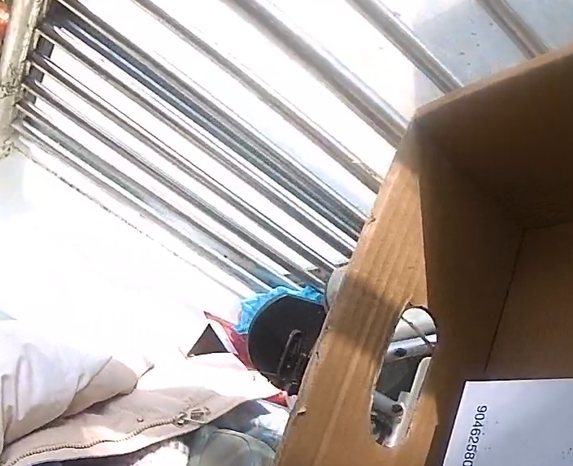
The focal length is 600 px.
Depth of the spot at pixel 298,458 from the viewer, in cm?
Approx. 26.4 cm.

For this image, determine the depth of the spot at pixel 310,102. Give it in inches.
Approx. 31.8 in.

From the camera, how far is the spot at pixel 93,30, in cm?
Approx. 89.0 cm.

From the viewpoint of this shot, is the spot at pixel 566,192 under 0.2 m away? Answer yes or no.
No.

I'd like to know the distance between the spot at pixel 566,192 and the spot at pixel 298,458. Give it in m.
Approx. 0.205 m.

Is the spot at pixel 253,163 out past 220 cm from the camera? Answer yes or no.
No.

